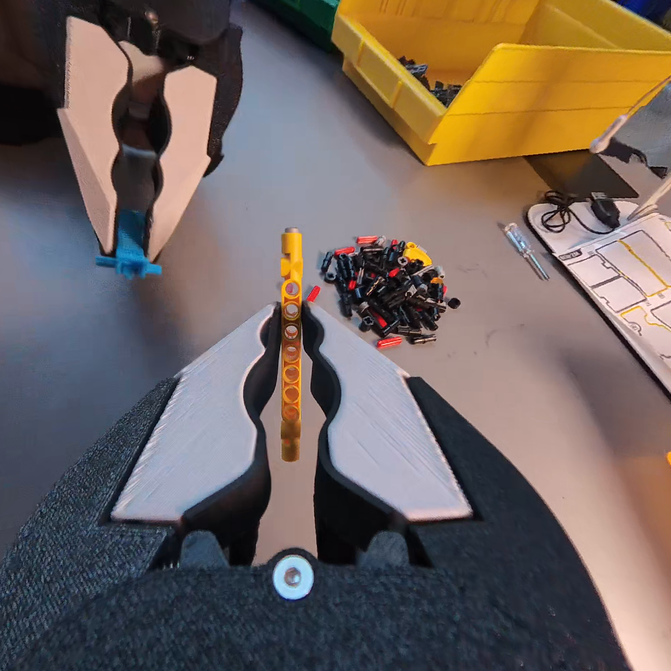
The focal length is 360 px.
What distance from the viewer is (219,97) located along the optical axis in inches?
7.31

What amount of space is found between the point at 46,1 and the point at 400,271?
0.228 metres

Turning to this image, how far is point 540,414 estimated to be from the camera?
0.777 ft

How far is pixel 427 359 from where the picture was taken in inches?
9.35

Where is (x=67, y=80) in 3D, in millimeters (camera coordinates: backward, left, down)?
(-148, 118, -111)

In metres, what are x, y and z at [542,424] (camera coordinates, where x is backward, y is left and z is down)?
(-0.233, -0.121, 0.054)

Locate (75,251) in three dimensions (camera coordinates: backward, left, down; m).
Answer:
(-0.210, 0.164, -0.052)

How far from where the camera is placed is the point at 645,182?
0.463 m

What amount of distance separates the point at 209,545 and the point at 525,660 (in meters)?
0.045

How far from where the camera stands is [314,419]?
0.638 feet

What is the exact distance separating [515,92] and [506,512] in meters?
0.368

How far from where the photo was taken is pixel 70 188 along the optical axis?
23.5cm

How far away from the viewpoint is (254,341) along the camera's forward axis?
0.350 ft

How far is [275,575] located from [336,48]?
1.795 ft

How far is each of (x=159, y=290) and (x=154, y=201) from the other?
60mm

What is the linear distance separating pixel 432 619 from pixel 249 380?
0.202 feet

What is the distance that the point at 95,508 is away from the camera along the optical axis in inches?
2.33

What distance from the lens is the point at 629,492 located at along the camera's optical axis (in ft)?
0.729
